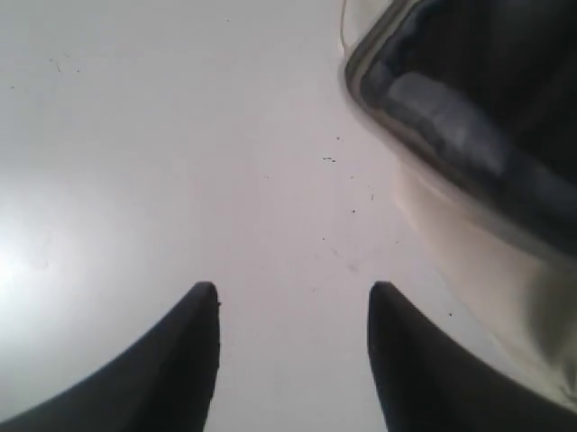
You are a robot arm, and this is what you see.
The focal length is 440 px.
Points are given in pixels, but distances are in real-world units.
Please estimate how far the spot at pixel (x=252, y=229) lies from the spot at pixel (x=342, y=129). Round it. Answer in a sentence.
The real-world distance between the spot at pixel (x=252, y=229) and the spot at pixel (x=342, y=129) is approximately 11cm.

Please estimate how far the spot at pixel (x=404, y=364) lies from the spot at pixel (x=66, y=151). Round it. Answer in a sentence.
The real-world distance between the spot at pixel (x=404, y=364) and the spot at pixel (x=66, y=151) is approximately 41cm.

Please estimate how far the spot at pixel (x=22, y=283) lies from the spot at pixel (x=113, y=179). Round it. Answer in a sentence.
The real-world distance between the spot at pixel (x=22, y=283) and the spot at pixel (x=113, y=179) is approximately 18cm.

So how much further back is the spot at pixel (x=113, y=179) than the spot at pixel (x=211, y=105), then? Round it. Answer in a sentence.
The extra depth of the spot at pixel (x=113, y=179) over the spot at pixel (x=211, y=105) is 5cm.

How much farther from the viewer is the spot at pixel (x=66, y=151) than the spot at pixel (x=404, y=364)? Round it. Answer in a sentence.
The range offset of the spot at pixel (x=66, y=151) beyond the spot at pixel (x=404, y=364) is 32cm.

Please determine whether the spot at pixel (x=22, y=283) is closer to the camera than the spot at pixel (x=342, y=129).
No.

Does the spot at pixel (x=252, y=229) fall at a range of less than 20cm from the camera?
No.

